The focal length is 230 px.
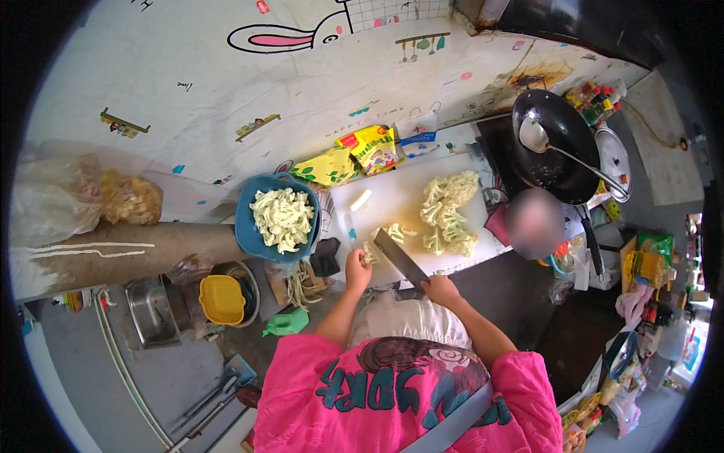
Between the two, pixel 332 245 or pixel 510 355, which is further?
pixel 332 245

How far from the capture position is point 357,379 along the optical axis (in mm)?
262

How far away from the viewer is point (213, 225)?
478 mm

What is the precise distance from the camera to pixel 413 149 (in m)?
0.645

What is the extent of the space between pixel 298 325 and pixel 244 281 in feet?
1.262

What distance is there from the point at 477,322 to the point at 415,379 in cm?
23.9

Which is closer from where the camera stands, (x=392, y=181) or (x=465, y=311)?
(x=465, y=311)

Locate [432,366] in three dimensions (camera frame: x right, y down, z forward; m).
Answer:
(0.084, 0.159, 0.253)

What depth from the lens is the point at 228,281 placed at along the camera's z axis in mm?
883

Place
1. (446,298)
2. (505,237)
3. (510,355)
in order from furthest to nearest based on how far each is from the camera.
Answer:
(505,237)
(446,298)
(510,355)

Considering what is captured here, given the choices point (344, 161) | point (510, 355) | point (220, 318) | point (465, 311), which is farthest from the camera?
point (220, 318)

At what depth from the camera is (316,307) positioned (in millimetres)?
1283

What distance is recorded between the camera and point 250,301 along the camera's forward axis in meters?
1.017

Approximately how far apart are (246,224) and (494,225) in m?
0.703

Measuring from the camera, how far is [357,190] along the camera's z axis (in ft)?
2.213

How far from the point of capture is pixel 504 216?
63.1 centimetres

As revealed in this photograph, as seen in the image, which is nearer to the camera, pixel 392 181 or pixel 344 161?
pixel 344 161

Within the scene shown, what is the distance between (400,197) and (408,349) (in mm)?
459

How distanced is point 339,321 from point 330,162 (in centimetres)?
36.5

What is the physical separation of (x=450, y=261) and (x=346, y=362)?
47.1 centimetres

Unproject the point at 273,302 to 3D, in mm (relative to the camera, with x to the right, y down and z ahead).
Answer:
(-514, 356, 1205)

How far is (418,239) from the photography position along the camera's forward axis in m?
0.657

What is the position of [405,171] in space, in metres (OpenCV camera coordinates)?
(0.118, -0.200, 0.656)
